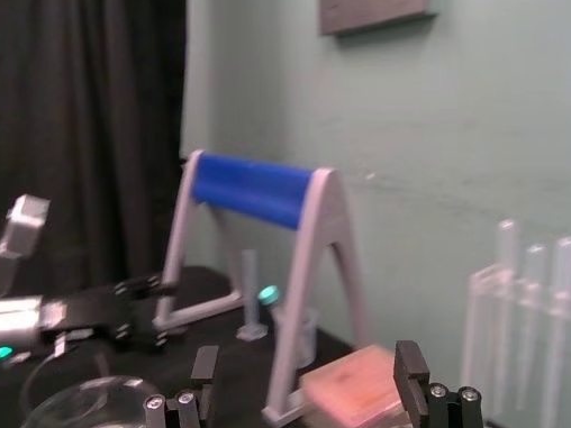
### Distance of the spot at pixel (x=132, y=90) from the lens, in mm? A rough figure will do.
975

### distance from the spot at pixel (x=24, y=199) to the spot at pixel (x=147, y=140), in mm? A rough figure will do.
634

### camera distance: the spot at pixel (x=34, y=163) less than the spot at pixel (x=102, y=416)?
nope

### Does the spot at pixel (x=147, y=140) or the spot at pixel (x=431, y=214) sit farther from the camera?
spot at pixel (x=147, y=140)

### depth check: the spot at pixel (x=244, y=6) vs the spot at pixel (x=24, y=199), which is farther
spot at pixel (x=244, y=6)

